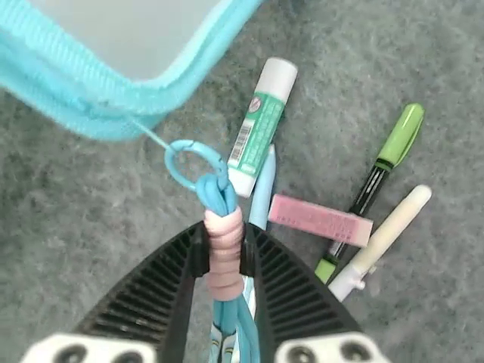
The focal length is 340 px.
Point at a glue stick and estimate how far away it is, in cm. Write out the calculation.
Pixel: (257, 120)
Opposite edges: (243, 120), (274, 132)
Size in pixels = √((274 - 243)² + (132 - 120)²) = 33 px
Physical size ≈ 2.0 cm
Depth = focal length · physical size / size in pixels = 340 · 2.0 / 33 = 20.6 cm
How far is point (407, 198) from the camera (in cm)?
22.1
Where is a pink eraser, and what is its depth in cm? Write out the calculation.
Pixel: (319, 219)
Opposite edges: (271, 207), (370, 234)
Size in pixels = √((370 - 271)² + (234 - 207)²) = 103 px
Physical size ≈ 6.0 cm
Depth = focal length · physical size / size in pixels = 340 · 6.0 / 103 = 19.8 cm
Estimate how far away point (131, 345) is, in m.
0.074
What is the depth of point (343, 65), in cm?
21.9
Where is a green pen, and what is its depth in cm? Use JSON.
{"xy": [378, 178], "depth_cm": 21.5}
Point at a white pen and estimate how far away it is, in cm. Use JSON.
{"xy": [381, 239], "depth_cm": 21.5}
